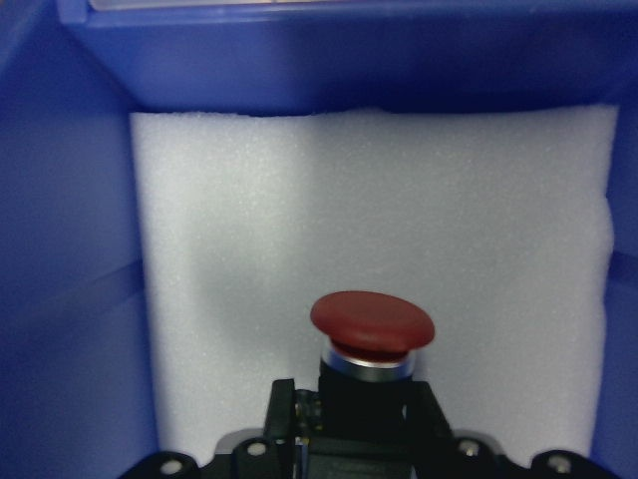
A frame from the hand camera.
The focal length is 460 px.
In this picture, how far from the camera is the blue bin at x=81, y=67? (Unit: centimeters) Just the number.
13.3
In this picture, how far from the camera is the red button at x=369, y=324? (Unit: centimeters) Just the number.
13.7
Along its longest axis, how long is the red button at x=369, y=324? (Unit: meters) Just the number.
0.037
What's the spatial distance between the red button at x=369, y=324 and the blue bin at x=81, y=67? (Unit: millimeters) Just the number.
112
